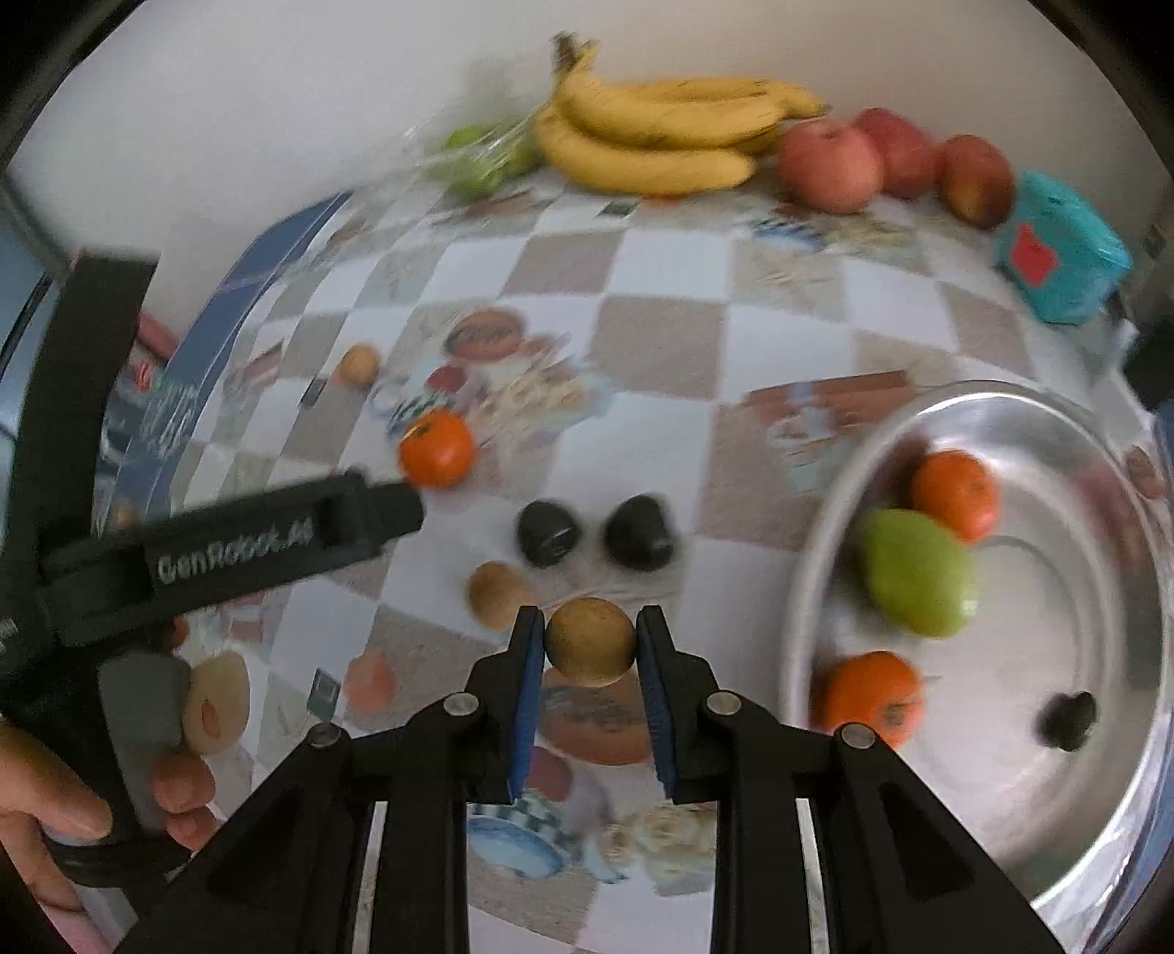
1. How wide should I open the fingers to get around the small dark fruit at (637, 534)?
About 2.5 centimetres.
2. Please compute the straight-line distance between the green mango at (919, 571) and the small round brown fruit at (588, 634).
About 11.2 centimetres.
